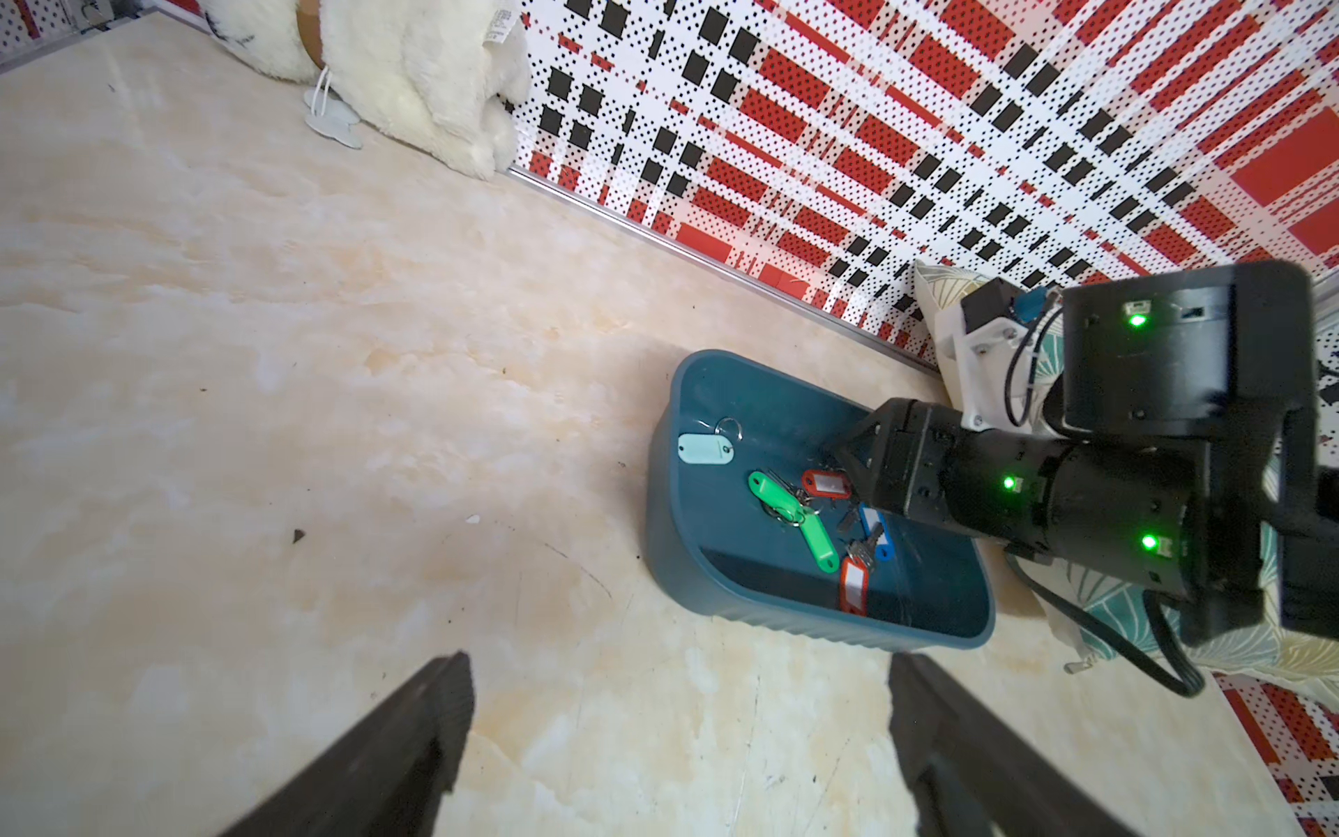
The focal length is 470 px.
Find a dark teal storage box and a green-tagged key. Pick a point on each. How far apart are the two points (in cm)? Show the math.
Dark teal storage box: at (778, 408), depth ≈ 36.9 cm
Green-tagged key: at (769, 492), depth ≈ 35.7 cm
Gap in the image plane ≈ 6.1 cm
Depth gap = 36.9 − 35.7 = 1.2 cm
Straight-line distance = √(gap in the image plane² + depth gap²) = √(6.1² + 1.2²) = 6.2 cm
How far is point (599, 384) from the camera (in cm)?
35.4
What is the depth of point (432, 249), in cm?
35.2
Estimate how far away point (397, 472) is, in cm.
25.5
